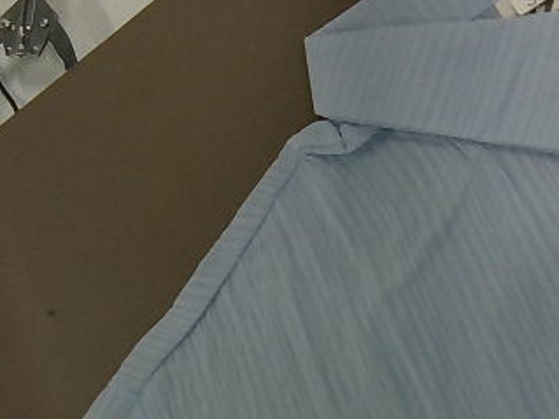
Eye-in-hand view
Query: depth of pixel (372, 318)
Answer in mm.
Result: approximately 334 mm
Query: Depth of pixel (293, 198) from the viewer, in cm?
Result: approximately 36 cm
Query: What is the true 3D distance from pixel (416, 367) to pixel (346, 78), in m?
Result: approximately 0.13 m
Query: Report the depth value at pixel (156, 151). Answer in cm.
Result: approximately 40 cm
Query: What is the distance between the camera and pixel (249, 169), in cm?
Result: approximately 38 cm
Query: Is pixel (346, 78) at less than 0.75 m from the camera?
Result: yes
